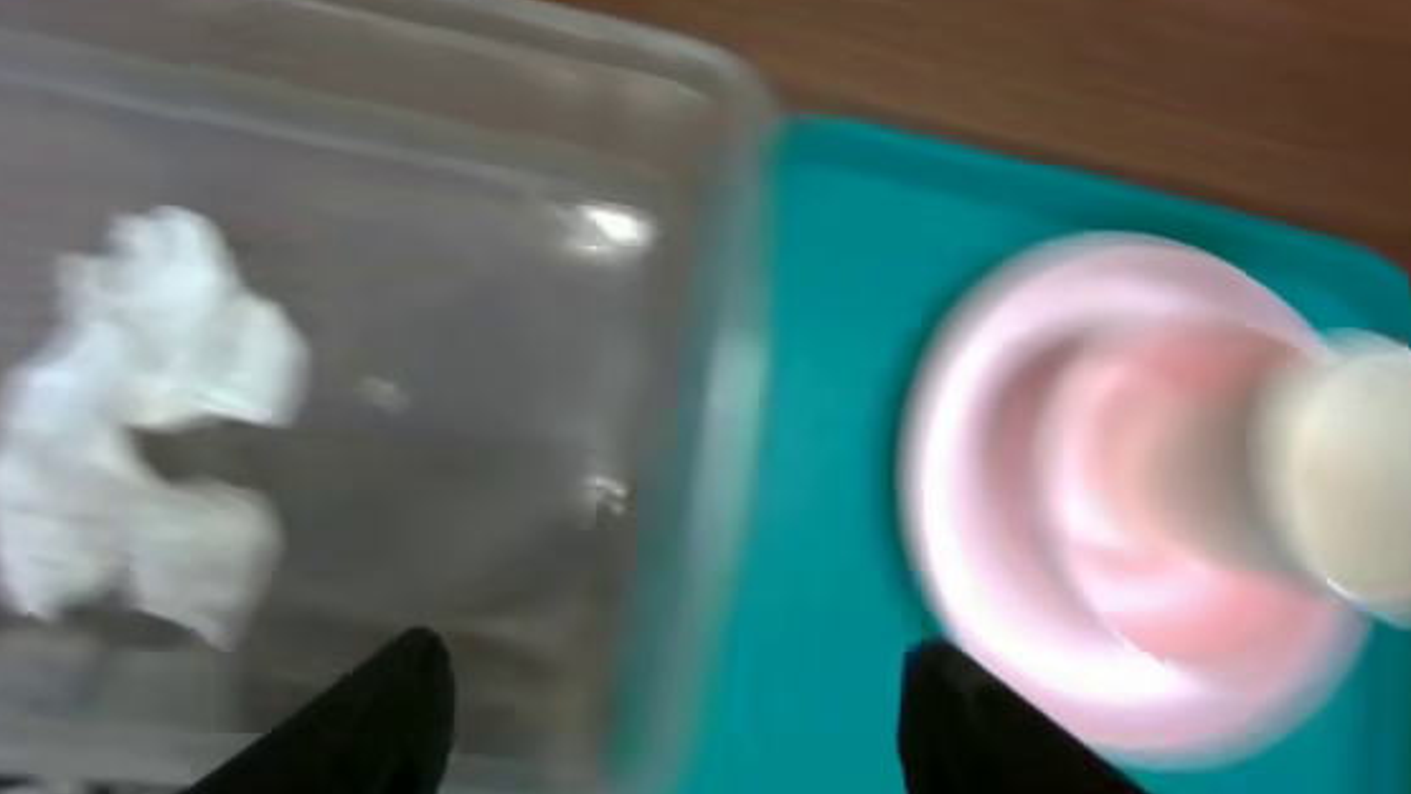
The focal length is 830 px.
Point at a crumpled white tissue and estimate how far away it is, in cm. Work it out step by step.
Location: (133, 417)
Edges: (110, 593), (174, 207)
Size in pixels = sqrt((174 - 110)**2 + (593 - 207)**2) = 391 px
Real size ~ 11.8 cm
Depth = focal length * real size / size in pixels = 830 * 11.8 / 391 = 25.0 cm
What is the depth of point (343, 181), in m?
0.285
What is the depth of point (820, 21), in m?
0.326
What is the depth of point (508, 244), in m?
0.292
